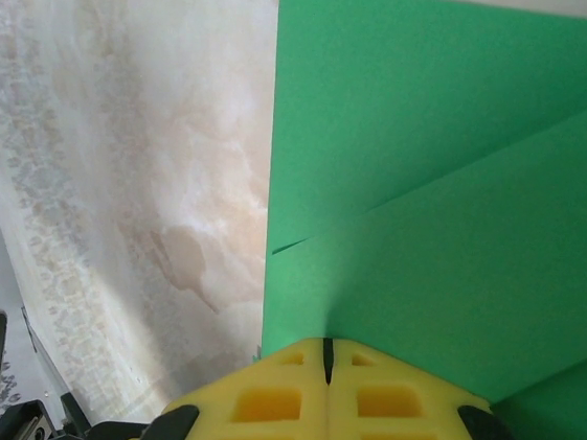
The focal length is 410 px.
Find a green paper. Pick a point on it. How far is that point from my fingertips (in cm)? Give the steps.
Where the fingertips would meet: at (331, 360), depth ≈ 9.3 cm
Green paper: at (515, 268), depth ≈ 6.0 cm
Forward = object depth - fingertip depth = 6.0 - 9.3 = -3.3 cm
Right of the fingertips ≈ 2.7 cm
Down from the fingertips ≈ -2.6 cm
Total distance = √(forward² + right² + down²) = √((-3.3)² + 2.7² + (-2.6)²) = 5.0 cm
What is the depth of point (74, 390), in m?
0.42
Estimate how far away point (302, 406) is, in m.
0.07
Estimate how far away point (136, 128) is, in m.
0.14
